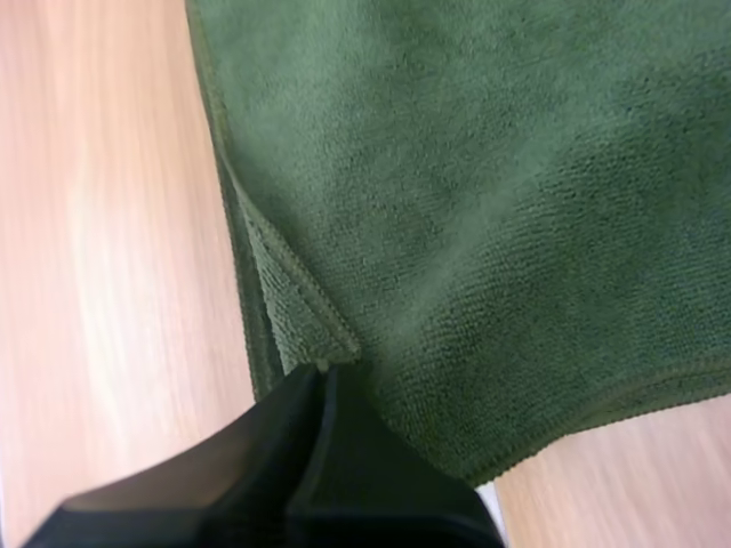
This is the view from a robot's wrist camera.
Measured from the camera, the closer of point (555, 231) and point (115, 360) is point (555, 231).
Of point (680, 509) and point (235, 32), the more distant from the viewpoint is point (235, 32).
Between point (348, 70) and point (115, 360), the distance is 16.9 cm.
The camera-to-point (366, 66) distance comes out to 17.6 cm.
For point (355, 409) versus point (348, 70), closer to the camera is point (355, 409).
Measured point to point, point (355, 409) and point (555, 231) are 8.9 cm apart.
